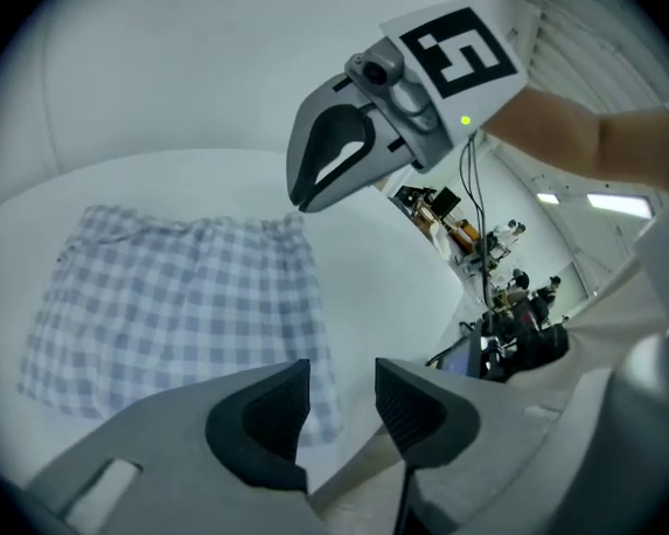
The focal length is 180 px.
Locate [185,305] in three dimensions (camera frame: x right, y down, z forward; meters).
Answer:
(-0.128, 0.031, 0.125)

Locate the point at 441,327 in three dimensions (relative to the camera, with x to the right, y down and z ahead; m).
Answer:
(0.189, 0.106, 0.270)

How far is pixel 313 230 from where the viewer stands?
28.0cm

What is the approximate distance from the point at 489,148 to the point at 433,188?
202.3 cm

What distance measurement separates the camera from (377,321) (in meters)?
0.222

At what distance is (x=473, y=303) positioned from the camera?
2.810m

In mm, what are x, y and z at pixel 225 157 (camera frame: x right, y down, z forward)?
(-241, -244, 324)

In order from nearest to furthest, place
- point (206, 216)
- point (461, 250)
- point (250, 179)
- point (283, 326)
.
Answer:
point (283, 326), point (206, 216), point (250, 179), point (461, 250)

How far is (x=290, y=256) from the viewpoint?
0.691 feet

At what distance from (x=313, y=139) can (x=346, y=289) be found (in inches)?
6.83

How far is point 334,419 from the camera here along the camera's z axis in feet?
0.424

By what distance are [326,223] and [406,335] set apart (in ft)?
0.732

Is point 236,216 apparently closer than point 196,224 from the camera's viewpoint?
No

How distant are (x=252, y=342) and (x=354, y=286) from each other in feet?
0.485

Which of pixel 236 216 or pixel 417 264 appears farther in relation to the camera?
pixel 417 264

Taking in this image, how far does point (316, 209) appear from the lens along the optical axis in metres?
0.147

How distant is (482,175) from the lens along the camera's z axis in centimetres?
327.9

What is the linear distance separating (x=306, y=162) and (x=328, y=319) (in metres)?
0.158

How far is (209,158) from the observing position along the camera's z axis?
299 mm

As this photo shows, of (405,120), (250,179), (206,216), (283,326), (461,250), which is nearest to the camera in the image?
(405,120)

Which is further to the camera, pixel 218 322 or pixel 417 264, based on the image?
pixel 417 264

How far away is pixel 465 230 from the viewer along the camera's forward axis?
3574 mm

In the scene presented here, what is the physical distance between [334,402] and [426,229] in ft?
8.497
